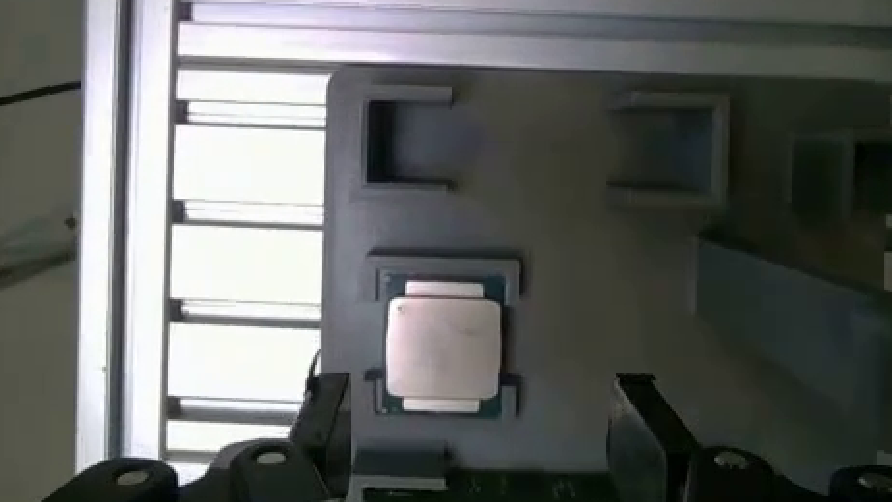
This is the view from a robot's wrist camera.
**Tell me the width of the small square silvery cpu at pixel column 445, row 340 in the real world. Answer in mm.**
Approximately 42 millimeters.

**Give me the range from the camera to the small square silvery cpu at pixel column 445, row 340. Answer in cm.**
Approximately 28.2 centimeters.

